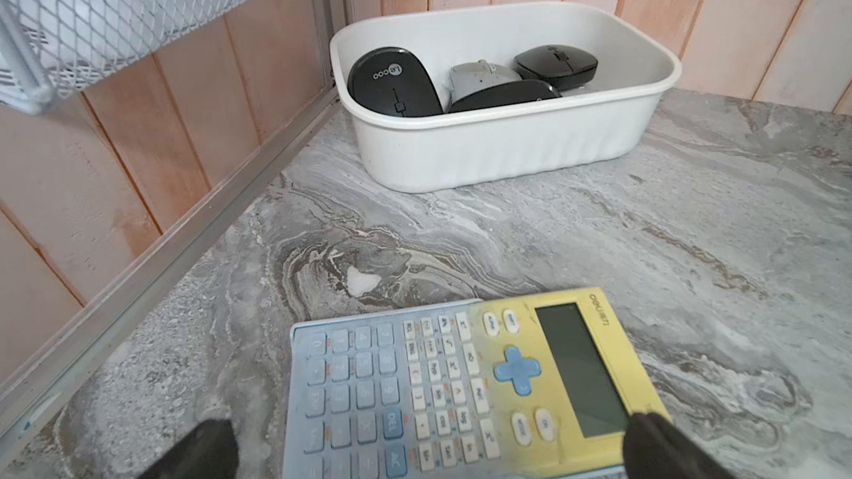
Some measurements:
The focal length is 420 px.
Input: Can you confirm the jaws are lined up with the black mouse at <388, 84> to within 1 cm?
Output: no
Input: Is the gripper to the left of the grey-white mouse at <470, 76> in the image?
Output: yes
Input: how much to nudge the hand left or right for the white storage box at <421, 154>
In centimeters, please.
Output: left: 0.5
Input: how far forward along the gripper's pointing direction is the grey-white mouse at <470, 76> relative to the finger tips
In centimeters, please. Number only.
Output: 27.9
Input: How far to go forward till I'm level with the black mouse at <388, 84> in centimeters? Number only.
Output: 22.6
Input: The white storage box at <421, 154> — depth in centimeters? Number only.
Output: 26.7
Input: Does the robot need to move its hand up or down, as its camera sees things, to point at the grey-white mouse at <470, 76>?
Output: up
